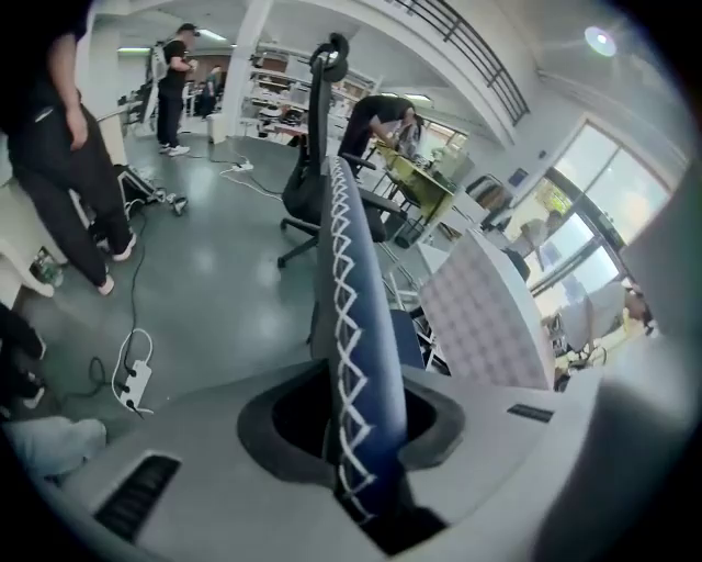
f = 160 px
Query: Relative to the camera, is the spot at (432,209) farther off than the spot at (403,343)?
Result: Yep.
Query: What is the true 3D distance from the spot at (260,141) to the spot at (403,135)?
Result: Just about 8.0 ft.
Query: closest to cam between the spot at (403,135) and the spot at (274,282)?
Result: It's the spot at (274,282).
Query: Which one is more distant from the lens: the spot at (280,156) or the spot at (206,198)?
Result: The spot at (280,156) is further.
Query: Estimate the distance between the camera and the spot at (260,141).
Result: The depth is 7.2 ft.
